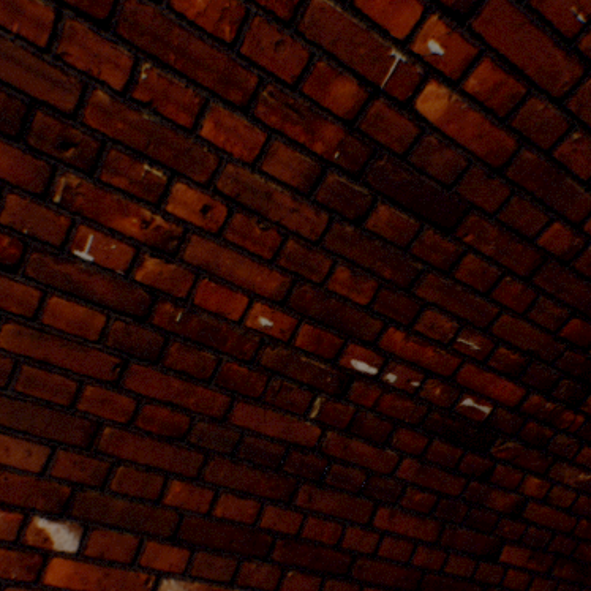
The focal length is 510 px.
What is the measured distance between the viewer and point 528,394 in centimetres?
173

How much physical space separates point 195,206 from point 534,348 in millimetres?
1160

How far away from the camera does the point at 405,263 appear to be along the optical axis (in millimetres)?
1413

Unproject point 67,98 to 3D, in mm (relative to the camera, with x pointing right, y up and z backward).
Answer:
(-476, 402, -1064)

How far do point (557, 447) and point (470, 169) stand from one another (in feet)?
3.77

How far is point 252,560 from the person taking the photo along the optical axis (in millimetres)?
1476

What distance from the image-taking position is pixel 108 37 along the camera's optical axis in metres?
1.04

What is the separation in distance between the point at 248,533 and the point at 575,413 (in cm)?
122

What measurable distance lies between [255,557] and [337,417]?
0.50 meters

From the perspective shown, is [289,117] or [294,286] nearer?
[289,117]

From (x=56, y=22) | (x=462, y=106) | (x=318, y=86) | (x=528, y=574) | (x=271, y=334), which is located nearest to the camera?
(x=56, y=22)

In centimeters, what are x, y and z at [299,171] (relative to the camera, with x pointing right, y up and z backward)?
(0, 29, -124)

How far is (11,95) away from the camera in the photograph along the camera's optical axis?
40.8 inches

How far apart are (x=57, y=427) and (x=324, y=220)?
86 centimetres

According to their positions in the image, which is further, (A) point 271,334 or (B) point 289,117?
(A) point 271,334

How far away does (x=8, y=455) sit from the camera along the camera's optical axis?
119 centimetres

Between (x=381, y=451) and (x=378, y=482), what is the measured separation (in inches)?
4.6

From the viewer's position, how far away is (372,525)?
5.40 ft

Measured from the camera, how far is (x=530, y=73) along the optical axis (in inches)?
47.7

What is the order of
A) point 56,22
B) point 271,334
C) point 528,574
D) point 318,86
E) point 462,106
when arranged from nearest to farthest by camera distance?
point 56,22 < point 318,86 < point 462,106 < point 271,334 < point 528,574

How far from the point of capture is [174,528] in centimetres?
138

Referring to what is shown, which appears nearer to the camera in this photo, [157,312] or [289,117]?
[289,117]

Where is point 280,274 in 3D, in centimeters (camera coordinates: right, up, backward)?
(-4, 5, -133)
